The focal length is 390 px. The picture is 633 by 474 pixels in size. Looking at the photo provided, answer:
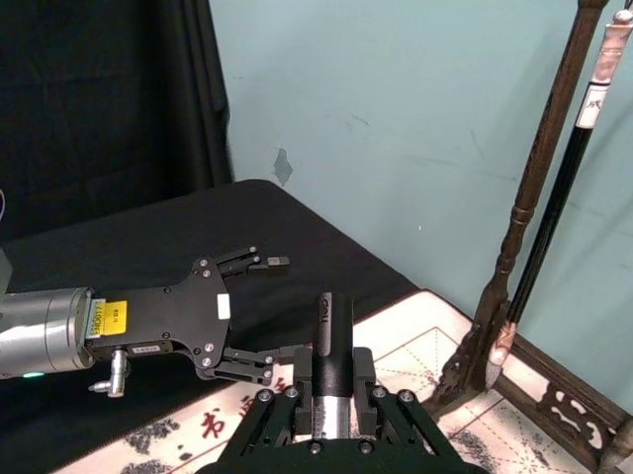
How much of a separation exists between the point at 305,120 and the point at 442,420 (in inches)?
18.94

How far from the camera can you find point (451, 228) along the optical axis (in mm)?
450

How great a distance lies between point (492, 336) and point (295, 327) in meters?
0.224

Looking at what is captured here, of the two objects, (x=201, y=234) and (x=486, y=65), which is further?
(x=201, y=234)

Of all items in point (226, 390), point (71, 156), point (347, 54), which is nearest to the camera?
point (226, 390)

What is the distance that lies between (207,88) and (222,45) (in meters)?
0.093

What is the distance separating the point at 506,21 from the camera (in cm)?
34.1

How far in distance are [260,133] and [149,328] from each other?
58.6 cm

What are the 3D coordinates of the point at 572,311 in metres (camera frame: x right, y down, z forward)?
(0.235, 0.068, 0.352)

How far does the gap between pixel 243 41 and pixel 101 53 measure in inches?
11.10

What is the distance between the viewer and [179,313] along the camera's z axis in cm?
27.7

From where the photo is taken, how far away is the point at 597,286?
328mm

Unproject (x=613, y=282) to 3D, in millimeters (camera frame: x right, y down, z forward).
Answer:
(247, 38, 318)

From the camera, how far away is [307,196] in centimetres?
70.4

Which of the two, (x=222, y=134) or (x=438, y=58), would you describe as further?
(x=222, y=134)

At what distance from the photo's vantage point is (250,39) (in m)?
0.715

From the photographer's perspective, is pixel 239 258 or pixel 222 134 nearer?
pixel 239 258

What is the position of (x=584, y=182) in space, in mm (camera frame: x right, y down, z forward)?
(219, -45, 313)

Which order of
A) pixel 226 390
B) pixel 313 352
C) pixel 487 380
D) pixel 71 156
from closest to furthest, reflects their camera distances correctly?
pixel 313 352 < pixel 487 380 < pixel 226 390 < pixel 71 156

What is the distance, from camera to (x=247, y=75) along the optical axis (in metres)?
0.766

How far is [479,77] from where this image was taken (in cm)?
37.6

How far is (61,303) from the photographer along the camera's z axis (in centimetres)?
25.4

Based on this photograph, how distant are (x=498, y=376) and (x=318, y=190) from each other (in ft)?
1.400
